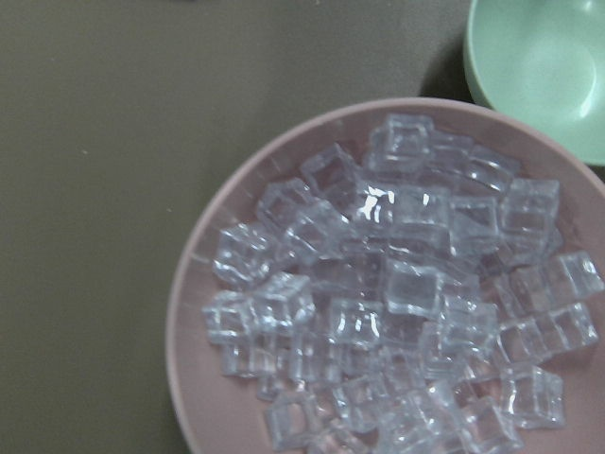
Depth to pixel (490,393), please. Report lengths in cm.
22.2
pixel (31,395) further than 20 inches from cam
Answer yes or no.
no
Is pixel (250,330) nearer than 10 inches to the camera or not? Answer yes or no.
yes
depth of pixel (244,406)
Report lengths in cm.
22.2
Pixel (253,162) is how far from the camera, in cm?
18.5
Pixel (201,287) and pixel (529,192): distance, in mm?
155
